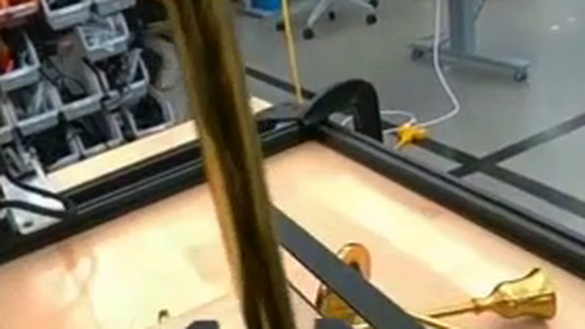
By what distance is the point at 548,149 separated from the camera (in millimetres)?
2451

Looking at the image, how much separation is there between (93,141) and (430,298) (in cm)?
199.2

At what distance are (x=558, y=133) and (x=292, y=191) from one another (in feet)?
6.860

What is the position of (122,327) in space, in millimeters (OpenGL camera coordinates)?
(-133, -128, -511)

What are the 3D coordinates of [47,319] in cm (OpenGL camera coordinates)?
(-20.6, -13.0, -53.9)

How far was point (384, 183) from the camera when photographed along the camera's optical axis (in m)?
0.652

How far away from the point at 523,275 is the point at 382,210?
0.145 m

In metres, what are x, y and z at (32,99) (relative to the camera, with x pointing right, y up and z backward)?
(-0.846, 0.213, -2.143)

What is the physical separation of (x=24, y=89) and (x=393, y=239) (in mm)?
1853

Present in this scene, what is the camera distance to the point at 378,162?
0.675 metres

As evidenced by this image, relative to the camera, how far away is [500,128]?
266.0cm

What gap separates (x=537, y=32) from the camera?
3493mm

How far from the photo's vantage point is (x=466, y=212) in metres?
0.572

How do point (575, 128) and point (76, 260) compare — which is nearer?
point (76, 260)

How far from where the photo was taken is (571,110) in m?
2.698

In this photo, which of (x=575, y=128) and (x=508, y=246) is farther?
(x=575, y=128)

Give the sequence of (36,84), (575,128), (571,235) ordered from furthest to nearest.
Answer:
(575,128) → (36,84) → (571,235)

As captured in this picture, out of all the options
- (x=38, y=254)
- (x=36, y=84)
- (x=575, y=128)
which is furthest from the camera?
(x=575, y=128)

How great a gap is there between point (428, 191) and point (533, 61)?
2768 millimetres

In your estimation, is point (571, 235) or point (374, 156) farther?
point (374, 156)

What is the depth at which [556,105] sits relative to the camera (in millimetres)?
2738

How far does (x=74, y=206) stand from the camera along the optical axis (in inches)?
26.55

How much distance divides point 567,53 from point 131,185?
9.392 feet
